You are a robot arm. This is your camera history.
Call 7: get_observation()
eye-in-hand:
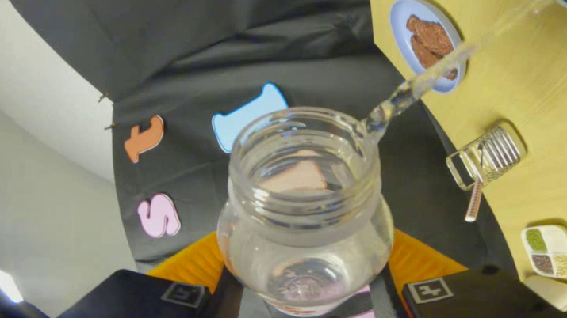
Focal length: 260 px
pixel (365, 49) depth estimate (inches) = 29
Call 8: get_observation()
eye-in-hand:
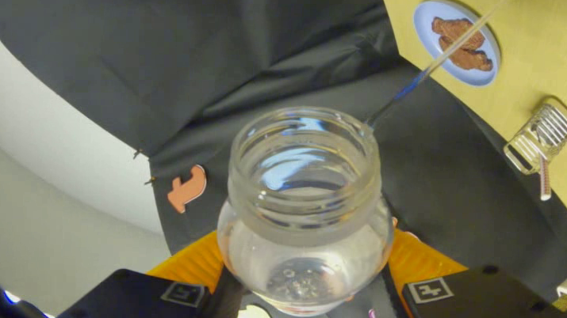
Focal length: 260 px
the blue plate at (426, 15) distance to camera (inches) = 14
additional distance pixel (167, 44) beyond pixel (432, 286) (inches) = 29
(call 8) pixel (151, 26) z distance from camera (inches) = 28
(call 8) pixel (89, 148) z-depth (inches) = 54
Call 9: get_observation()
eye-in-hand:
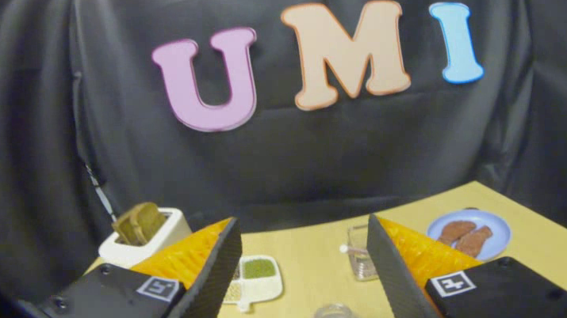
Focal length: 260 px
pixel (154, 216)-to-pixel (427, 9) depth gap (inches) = 5
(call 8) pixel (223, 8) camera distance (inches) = 29
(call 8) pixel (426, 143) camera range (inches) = 25
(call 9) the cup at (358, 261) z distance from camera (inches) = 17
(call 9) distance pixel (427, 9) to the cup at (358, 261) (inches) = 32
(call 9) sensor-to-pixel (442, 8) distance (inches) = 23
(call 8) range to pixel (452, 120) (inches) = 24
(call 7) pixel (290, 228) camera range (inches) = 3
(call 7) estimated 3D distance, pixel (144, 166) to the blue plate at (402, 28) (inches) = 47
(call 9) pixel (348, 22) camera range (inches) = 24
